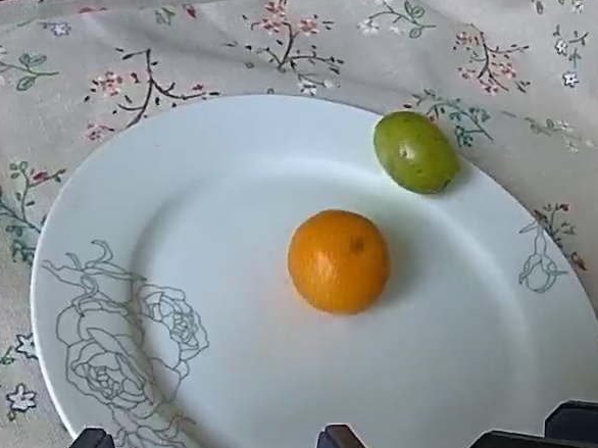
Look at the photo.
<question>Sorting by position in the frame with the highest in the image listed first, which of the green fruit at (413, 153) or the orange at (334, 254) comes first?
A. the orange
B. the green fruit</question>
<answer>B</answer>
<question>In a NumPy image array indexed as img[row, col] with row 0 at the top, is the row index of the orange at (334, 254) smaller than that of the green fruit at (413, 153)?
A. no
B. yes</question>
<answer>A</answer>
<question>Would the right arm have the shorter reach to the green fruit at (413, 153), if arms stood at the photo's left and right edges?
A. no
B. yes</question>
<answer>B</answer>
